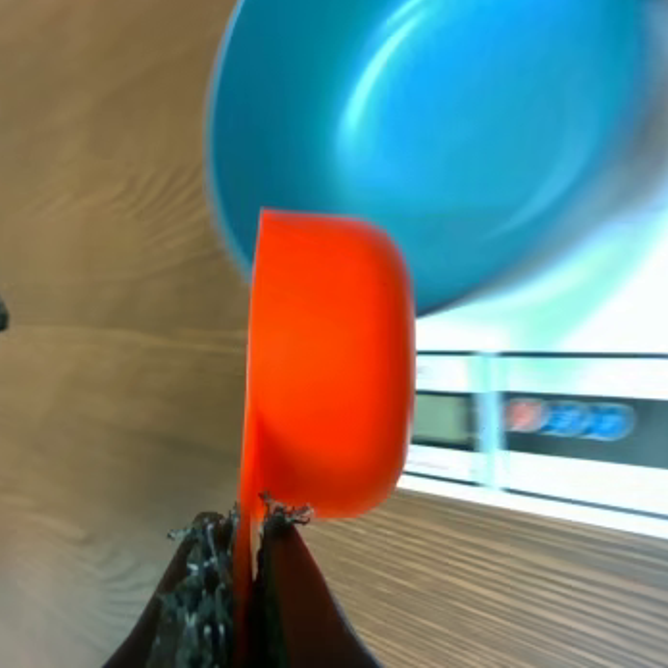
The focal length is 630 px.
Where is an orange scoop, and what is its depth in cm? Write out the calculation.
Location: (330, 341)
Opposite edges: (247, 410), (407, 420)
Span in the image = sqrt((407 - 247)^2 + (420 - 410)^2) = 160 px
Real span: about 2.6 cm
Depth = focal length * real span / span in the image = 630 * 2.6 / 160 = 10.2 cm
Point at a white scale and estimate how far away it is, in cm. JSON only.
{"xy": [574, 401], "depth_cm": 22.4}
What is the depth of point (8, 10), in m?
0.706
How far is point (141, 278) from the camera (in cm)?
46.4
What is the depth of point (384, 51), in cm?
26.6
